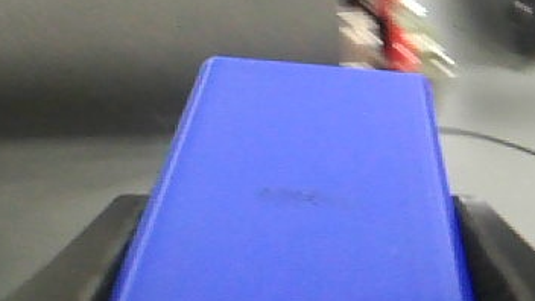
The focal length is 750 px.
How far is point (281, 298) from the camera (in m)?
0.09
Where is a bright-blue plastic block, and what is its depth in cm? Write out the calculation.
Pixel: (294, 278)
Edge pixels: (137, 233), (464, 259)
Size in pixels = √((464 - 137)² + (259 - 233)²) = 328 px
Physical size ≈ 4.2 cm
Distance from the camera = focal length × physical size / size in pixels = 750 × 4.2 / 328 = 9.6 cm
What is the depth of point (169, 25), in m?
0.49
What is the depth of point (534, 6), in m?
1.60
